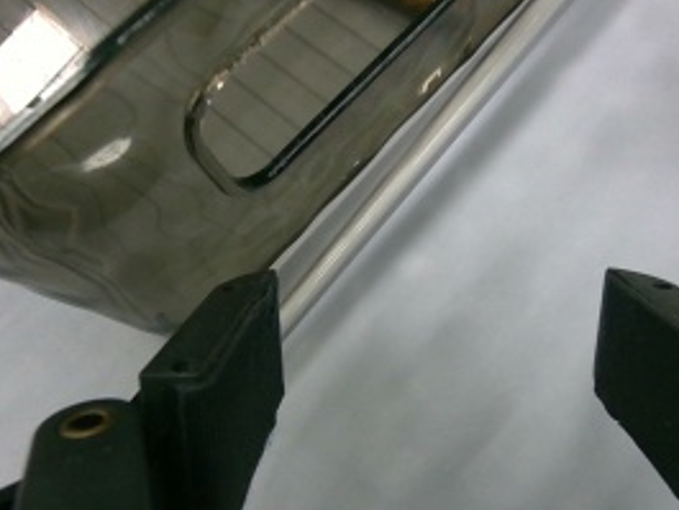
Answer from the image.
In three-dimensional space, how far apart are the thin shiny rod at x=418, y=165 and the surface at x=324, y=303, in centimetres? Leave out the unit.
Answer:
4.2
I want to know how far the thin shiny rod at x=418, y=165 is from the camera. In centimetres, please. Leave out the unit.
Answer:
14.1
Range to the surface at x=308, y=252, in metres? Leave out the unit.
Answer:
0.139
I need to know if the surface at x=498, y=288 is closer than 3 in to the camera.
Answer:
No
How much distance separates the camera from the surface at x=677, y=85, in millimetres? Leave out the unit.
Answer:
135
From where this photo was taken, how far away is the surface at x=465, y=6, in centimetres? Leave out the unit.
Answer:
12.4
